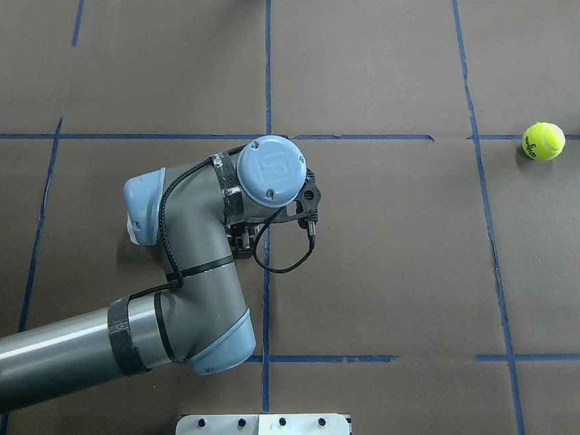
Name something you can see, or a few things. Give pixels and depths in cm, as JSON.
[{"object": "yellow tennis ball", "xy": [541, 141], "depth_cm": 83.6}]
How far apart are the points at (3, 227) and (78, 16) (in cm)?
46.6
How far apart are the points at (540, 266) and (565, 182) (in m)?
0.172
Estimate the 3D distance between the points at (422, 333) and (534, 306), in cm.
19.9
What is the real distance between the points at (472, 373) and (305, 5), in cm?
78.5
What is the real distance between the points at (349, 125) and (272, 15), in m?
0.299
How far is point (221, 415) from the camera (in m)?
0.713
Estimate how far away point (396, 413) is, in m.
0.730
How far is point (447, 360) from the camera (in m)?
0.758
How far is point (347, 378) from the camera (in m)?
0.744
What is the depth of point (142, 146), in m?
0.890
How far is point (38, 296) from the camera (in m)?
0.788
